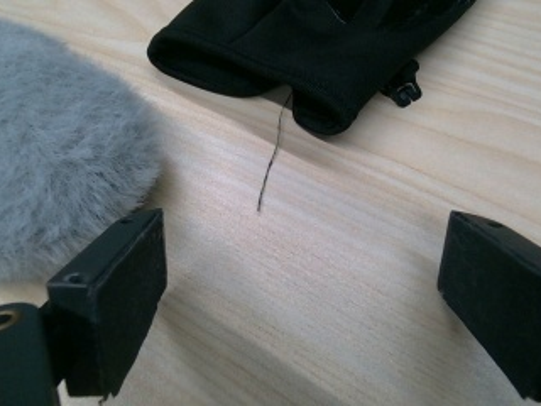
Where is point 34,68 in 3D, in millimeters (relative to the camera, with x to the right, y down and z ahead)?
(-69, -39, 106)

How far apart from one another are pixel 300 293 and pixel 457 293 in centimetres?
4.1

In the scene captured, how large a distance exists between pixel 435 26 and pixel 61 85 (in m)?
0.13

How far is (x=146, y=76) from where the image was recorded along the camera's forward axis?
15.0 centimetres

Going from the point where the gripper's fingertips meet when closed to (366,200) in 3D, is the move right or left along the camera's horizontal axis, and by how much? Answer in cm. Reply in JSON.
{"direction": "right", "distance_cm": 2.3}

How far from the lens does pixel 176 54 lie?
14.3 centimetres

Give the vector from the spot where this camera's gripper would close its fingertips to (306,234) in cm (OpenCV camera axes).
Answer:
(0.4, 0.3, 0.2)

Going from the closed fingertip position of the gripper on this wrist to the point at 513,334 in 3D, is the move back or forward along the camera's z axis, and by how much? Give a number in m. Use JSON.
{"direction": "back", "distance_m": 0.043}

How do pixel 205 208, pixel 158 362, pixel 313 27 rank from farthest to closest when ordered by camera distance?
pixel 313 27 → pixel 205 208 → pixel 158 362

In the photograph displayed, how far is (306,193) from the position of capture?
4.78 inches

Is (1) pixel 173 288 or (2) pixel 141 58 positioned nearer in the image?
(1) pixel 173 288

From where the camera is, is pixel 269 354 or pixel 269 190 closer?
pixel 269 354

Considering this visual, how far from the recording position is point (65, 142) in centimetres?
9.7

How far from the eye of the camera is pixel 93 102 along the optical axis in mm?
105

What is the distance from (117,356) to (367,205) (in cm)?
8.4

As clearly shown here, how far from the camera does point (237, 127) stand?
0.446ft

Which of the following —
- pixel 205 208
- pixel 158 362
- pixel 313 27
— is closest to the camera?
pixel 158 362

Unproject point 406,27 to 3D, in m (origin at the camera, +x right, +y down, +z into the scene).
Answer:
(0.052, -0.066, 0.139)

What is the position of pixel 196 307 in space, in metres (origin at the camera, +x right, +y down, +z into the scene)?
(-0.021, 0.030, 0.104)

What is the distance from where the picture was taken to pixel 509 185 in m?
0.12

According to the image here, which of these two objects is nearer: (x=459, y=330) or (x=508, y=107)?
(x=459, y=330)

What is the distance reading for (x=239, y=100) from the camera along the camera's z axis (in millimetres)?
142

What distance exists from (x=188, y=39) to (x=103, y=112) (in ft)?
0.15

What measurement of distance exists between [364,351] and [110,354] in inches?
2.56

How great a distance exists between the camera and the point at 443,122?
135mm

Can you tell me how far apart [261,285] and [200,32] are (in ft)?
0.30

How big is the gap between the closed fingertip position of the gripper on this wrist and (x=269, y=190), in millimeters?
17
